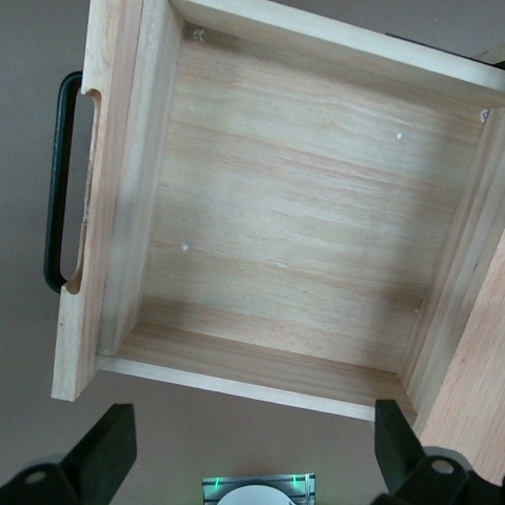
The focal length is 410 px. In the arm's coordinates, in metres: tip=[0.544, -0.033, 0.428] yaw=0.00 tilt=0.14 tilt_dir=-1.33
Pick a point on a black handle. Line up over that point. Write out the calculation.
Black handle: at (71, 86)
Where the gripper would land: (259, 245)
Error right in the picture ~ -0.123 m
Error up in the picture ~ 0.130 m
Picture right, in the arm's axes = (cos(yaw), sin(yaw)) = (cos(0.00), sin(0.00)) = (1.000, 0.000)
Picture up, in the arm's axes = (-sin(yaw), cos(yaw)) = (0.000, 1.000)
Move = error right * picture right + error up * picture up = -0.123 * (1.000, 0.000) + 0.130 * (0.000, 1.000) = (-0.123, 0.130) m
Goal = tip + move = (0.544, -0.033) + (-0.123, 0.130) = (0.421, 0.097) m
Distance to move = sqrt((-0.123)**2 + 0.130**2) = 0.179 m
Lined up before moving (within 0.02 m)? 0.179 >= 0.02, so no
